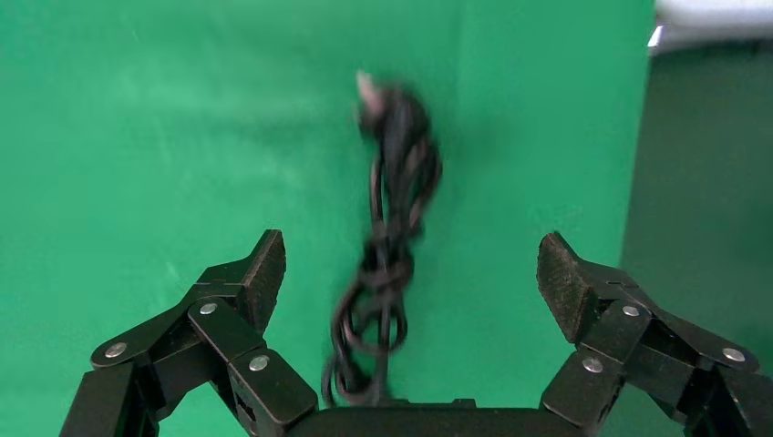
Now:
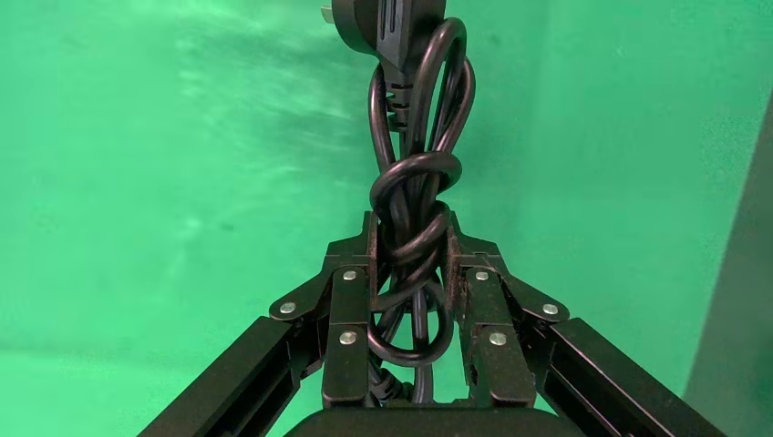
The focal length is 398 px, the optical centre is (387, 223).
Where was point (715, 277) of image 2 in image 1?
hidden
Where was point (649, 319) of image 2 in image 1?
hidden
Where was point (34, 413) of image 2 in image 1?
out of view
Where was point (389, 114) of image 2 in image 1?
moved
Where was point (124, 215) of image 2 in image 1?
[136, 276]
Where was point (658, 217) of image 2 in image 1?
hidden
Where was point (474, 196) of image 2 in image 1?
[431, 254]
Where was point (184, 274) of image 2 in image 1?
hidden
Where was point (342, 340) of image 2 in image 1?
on the gripper
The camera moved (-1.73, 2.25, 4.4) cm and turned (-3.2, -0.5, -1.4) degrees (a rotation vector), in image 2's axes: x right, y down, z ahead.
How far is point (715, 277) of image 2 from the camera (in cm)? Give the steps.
Same point in image 1: hidden, so can't triangulate
Depth by eye ≈ 23.8 cm
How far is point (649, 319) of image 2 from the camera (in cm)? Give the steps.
Same point in image 1: hidden, so can't triangulate
Depth by eye ≈ 24.7 cm
